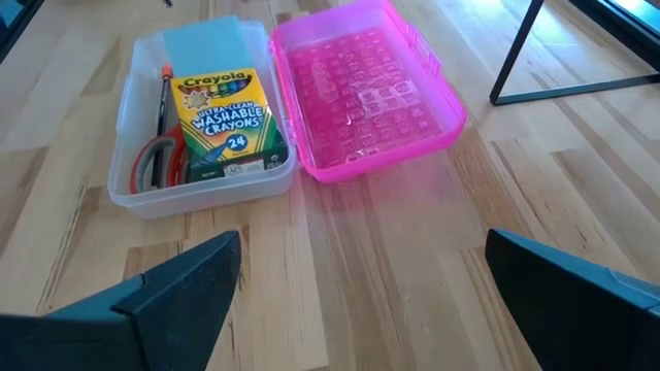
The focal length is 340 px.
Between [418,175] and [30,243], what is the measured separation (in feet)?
0.995

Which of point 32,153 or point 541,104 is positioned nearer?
point 32,153

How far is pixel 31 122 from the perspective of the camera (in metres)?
0.321

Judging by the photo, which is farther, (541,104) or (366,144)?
(541,104)

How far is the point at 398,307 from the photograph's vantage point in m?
0.220

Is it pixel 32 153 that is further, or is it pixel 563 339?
pixel 32 153

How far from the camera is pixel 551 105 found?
1.108ft

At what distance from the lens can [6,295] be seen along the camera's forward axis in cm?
22.3

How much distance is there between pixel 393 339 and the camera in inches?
8.20

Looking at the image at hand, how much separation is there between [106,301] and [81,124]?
1.107ft

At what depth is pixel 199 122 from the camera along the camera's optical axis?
0.256 meters

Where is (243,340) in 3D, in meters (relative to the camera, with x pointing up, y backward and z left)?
(-0.096, -0.208, 0.057)

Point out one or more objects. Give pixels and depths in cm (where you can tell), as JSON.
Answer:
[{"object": "orange pencil", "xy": [165, 95]}, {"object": "yellow-green cardboard crayon box", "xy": [229, 122], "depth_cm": 25.9}, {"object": "red-handled scissors", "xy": [160, 164], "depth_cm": 27.4}, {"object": "light blue square notepad", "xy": [207, 46], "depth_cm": 30.5}]

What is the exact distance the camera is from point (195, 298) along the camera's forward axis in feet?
0.258

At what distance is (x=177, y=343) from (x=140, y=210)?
19.6cm

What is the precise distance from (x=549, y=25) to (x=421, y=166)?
0.312 m

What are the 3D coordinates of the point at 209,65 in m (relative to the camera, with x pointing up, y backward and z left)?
(0.107, -0.293, 0.110)

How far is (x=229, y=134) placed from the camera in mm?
254
